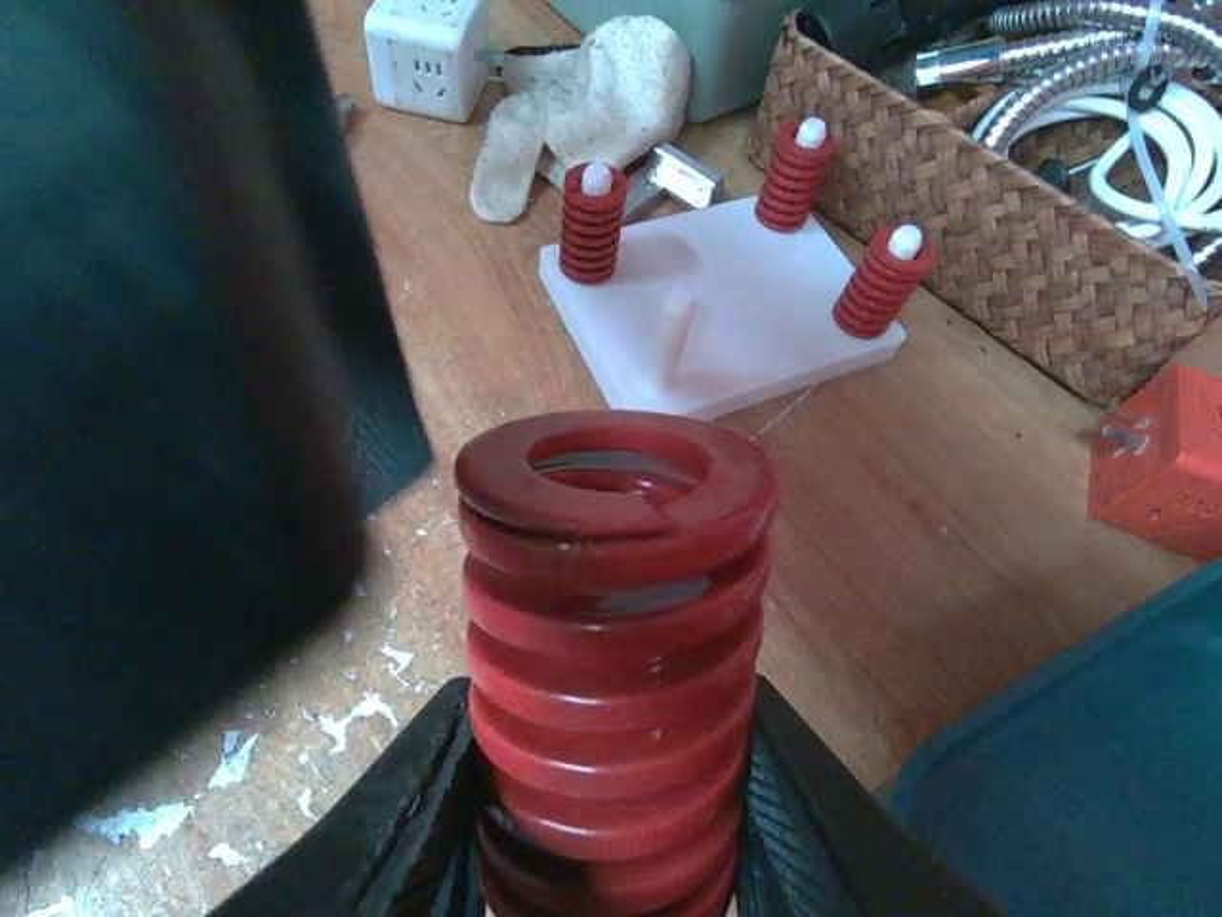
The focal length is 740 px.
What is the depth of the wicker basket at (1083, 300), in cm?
37.5
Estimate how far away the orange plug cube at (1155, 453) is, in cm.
34.7
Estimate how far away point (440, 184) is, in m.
0.424
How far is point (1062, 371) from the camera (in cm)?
37.4
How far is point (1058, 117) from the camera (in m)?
0.380
